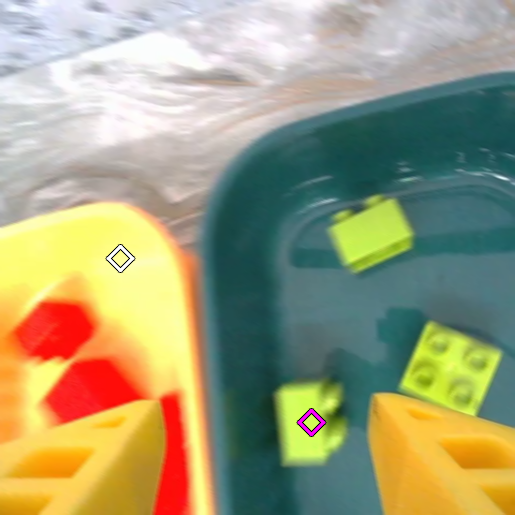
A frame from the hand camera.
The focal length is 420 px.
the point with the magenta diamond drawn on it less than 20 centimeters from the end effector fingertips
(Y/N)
Y

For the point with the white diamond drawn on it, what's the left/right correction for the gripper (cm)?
8.5 centimeters to the left

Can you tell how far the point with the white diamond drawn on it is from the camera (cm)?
~25.2 centimeters

